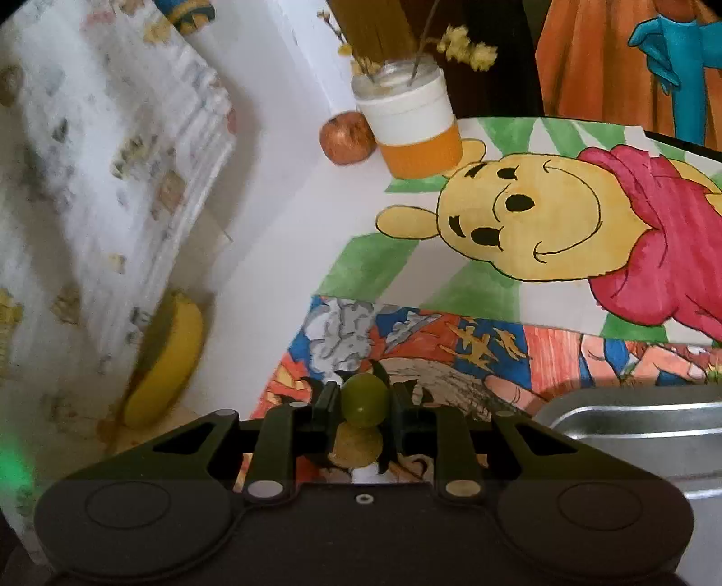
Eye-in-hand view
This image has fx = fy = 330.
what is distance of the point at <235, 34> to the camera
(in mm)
approx. 246 mm
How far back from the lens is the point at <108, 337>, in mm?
approx. 217 mm
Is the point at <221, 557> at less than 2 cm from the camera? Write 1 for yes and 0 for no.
0
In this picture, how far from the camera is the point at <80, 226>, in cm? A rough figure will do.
approx. 18 cm
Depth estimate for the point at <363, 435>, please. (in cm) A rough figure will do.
approx. 16 cm
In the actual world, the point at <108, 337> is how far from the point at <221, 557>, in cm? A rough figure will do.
approx. 26 cm
